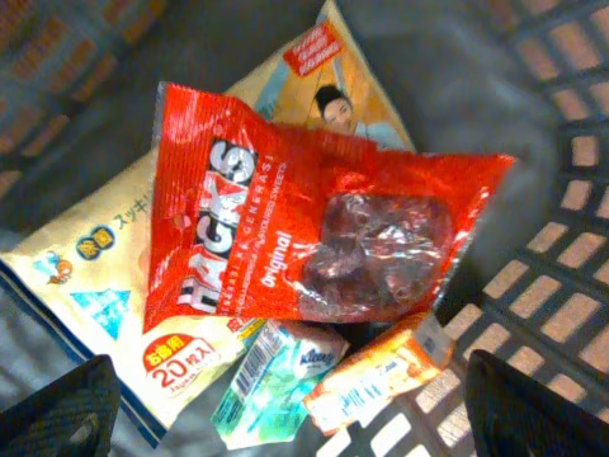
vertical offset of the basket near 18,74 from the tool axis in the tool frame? 56 mm up
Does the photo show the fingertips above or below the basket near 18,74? below
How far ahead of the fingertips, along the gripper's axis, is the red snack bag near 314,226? 102 mm
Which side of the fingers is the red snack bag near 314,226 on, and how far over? 10 mm to the right
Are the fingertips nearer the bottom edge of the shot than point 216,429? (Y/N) N
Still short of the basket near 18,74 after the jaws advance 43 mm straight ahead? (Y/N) Y
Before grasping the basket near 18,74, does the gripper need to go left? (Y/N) Y
